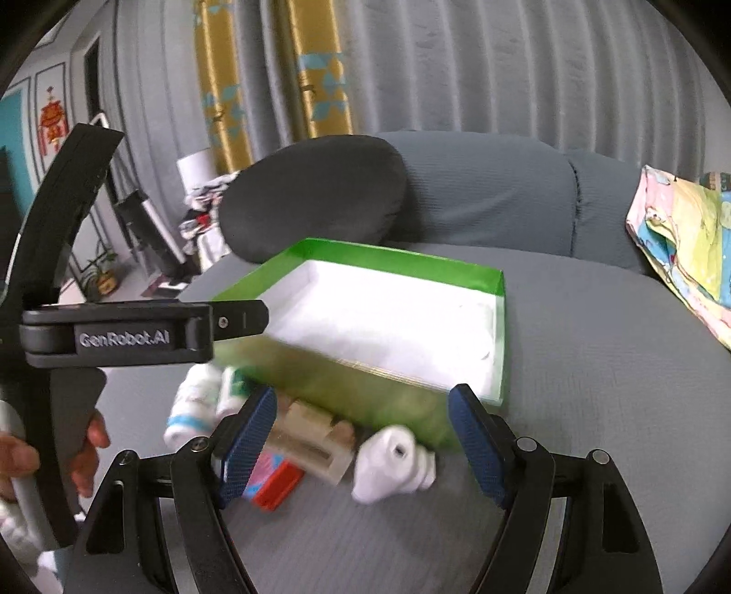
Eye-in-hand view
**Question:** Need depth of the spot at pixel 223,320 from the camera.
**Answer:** Roughly 12.6 centimeters.

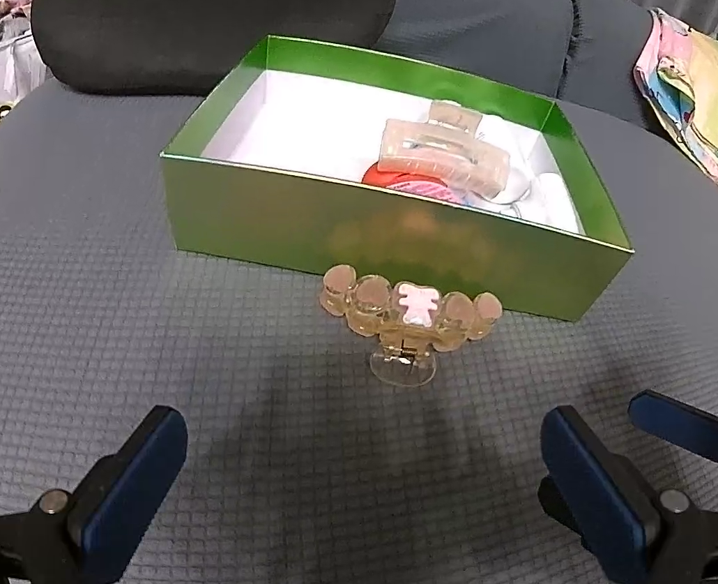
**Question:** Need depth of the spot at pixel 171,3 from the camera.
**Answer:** Roughly 31.9 centimeters.

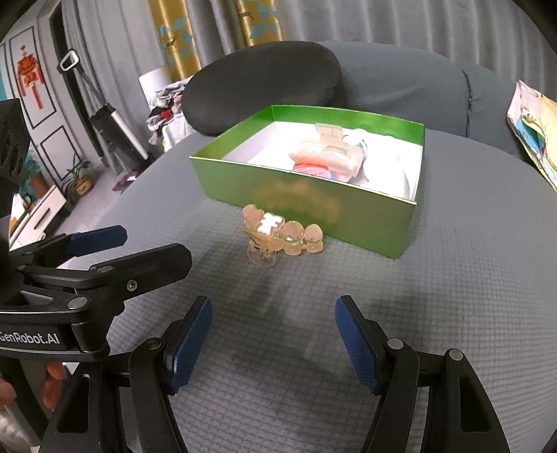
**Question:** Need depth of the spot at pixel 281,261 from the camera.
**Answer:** Roughly 21.8 centimeters.

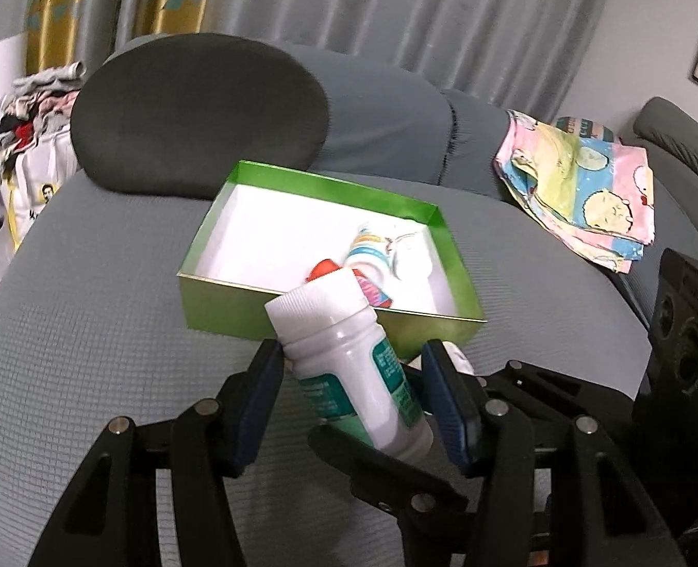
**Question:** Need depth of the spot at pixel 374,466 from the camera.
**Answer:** Roughly 9.1 centimeters.

